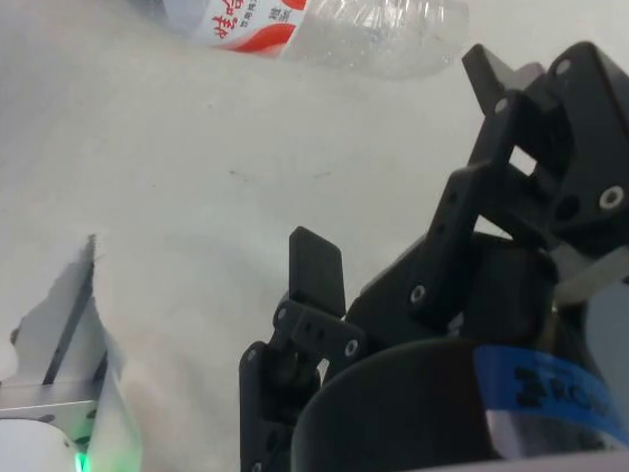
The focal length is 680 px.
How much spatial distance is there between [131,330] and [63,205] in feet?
0.479

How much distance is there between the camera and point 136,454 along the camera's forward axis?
0.566m

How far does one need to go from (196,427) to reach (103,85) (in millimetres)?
418

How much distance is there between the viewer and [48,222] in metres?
0.428

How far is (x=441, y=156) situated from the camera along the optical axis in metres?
0.551

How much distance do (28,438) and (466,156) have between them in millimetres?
414

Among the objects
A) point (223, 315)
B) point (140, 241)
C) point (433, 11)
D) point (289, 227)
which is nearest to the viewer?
point (433, 11)

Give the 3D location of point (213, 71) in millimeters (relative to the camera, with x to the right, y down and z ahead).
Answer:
(-59, -96, 403)

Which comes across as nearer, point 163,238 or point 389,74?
point 389,74

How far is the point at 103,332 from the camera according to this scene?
0.493 metres

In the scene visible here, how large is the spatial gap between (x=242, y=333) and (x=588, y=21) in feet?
1.225

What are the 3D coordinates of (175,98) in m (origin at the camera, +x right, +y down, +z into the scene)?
(-0.082, -0.081, 0.405)

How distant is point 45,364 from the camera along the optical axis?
52.5 cm

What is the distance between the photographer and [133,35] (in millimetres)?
366

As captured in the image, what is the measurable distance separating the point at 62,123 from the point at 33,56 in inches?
1.73

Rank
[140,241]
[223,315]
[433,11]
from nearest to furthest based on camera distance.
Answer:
[433,11] < [140,241] < [223,315]

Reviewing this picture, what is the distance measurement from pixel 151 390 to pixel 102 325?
0.476 ft

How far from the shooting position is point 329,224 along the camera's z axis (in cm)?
55.0

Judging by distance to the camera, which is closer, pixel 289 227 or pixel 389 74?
pixel 389 74

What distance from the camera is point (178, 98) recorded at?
40.6cm

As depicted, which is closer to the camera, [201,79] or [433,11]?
[433,11]

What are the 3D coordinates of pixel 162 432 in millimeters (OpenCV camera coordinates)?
(-150, 194, 669)

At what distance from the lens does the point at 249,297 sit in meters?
0.574
